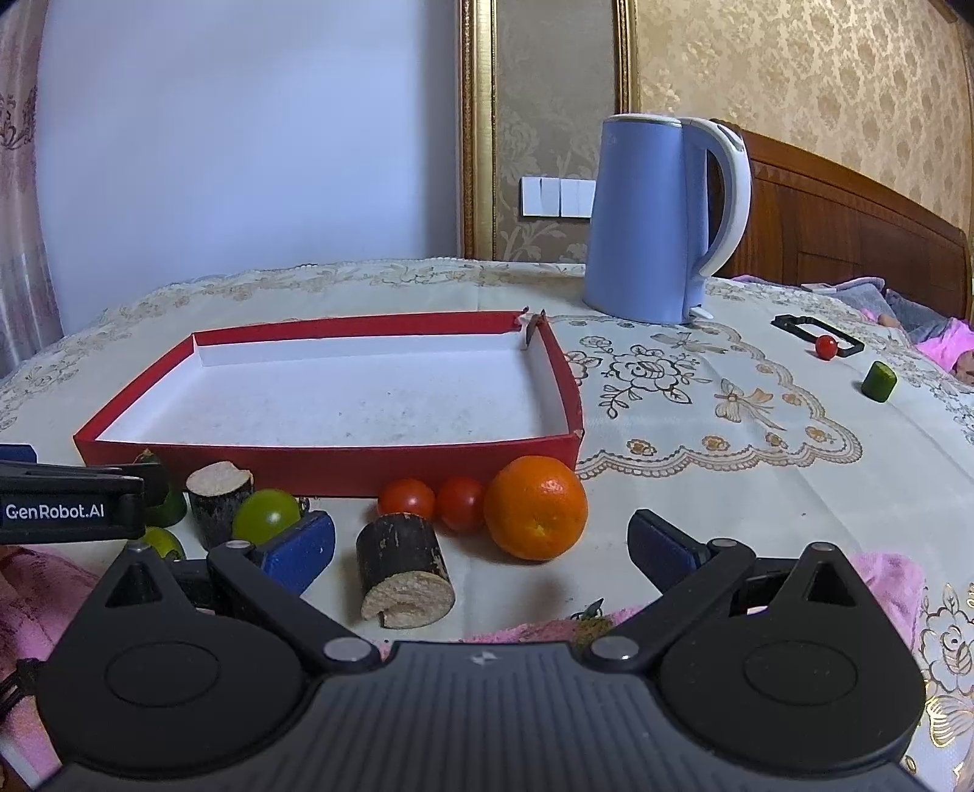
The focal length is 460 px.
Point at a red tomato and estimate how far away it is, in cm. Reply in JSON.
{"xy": [461, 496], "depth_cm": 20.0}
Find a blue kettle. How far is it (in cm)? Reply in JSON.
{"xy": [651, 262], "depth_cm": 43.6}
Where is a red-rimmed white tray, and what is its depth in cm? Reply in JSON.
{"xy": [350, 405], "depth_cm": 30.6}
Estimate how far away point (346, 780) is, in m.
0.033
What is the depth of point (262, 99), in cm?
77.9
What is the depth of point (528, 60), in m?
0.760
